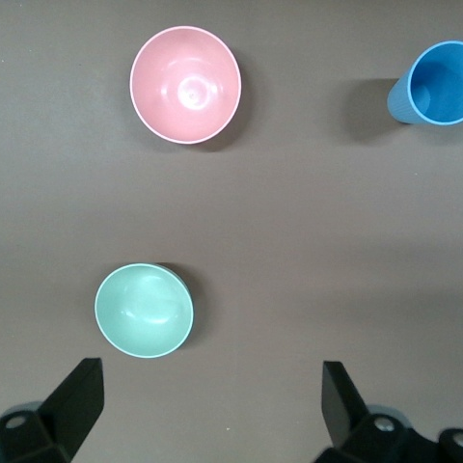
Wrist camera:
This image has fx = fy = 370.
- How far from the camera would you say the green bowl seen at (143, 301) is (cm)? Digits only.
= 55.8
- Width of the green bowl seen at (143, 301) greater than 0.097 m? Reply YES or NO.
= YES
